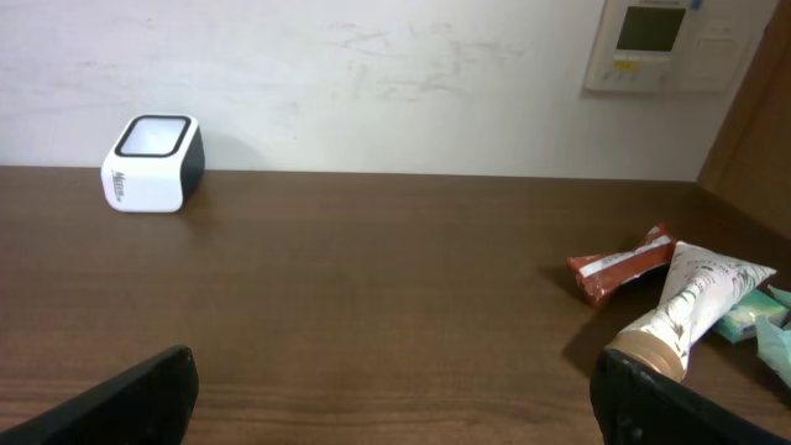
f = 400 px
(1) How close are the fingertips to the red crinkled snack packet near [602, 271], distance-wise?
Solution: 34.4 cm
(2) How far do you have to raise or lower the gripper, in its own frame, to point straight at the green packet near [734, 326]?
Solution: down 14.7 cm
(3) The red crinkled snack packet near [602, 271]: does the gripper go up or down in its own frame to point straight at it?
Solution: down
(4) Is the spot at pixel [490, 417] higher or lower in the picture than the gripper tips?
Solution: lower
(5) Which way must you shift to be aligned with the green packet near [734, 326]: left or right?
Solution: right
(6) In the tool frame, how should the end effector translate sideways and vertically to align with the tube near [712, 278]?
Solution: right 26.1 cm and down 10.7 cm
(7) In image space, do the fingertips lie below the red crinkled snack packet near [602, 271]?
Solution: yes
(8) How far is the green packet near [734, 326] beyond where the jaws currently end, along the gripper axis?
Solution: 19.5 cm
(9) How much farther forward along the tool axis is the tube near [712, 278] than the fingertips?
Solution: 20.7 cm
